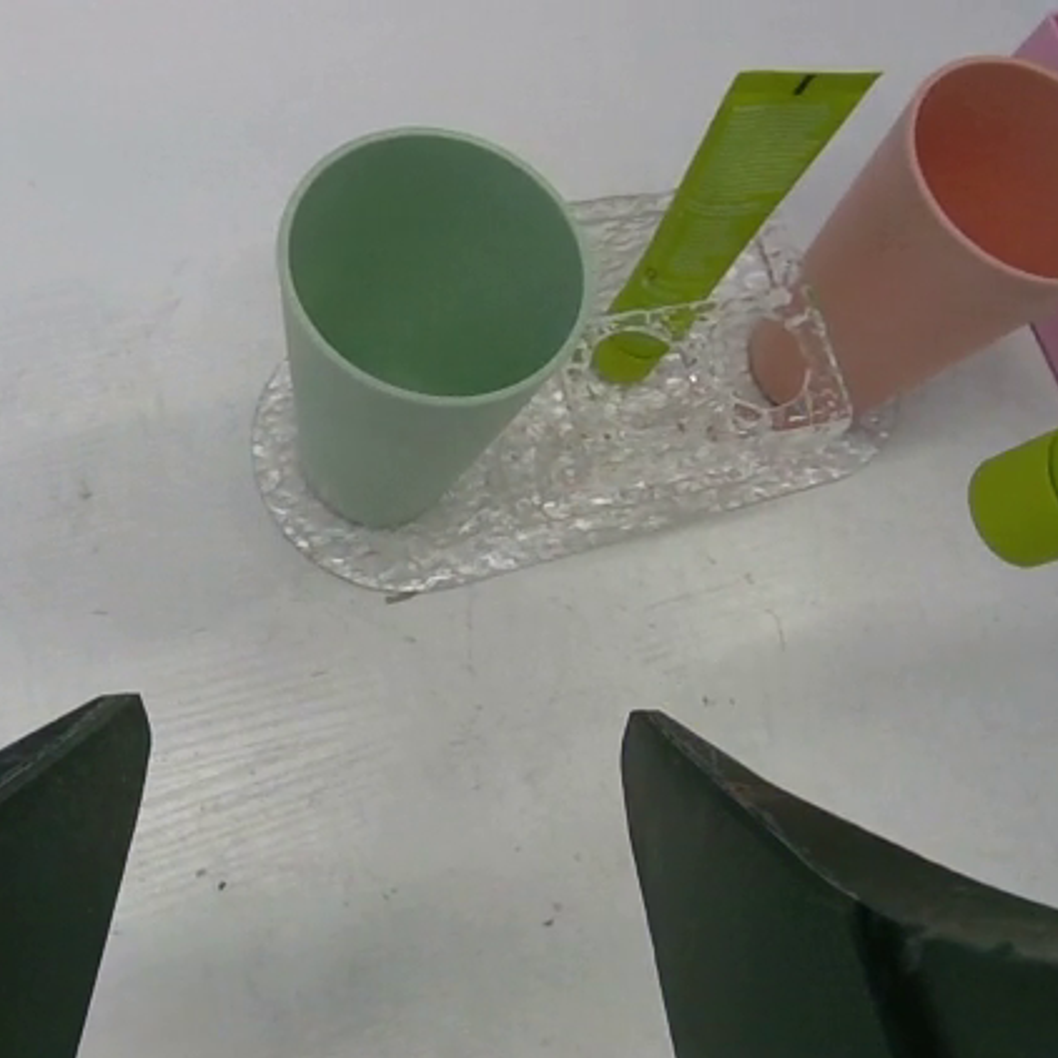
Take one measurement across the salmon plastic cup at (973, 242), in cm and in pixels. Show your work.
Real size ≈ 7.9 cm
Edge pixels: (904, 114), (1018, 326)
Apparent size = sqrt((1018 - 904)^2 + (326 - 114)^2) = 241 px
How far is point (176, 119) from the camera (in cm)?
41.5
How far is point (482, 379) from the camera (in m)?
0.35
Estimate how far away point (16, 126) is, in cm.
40.1
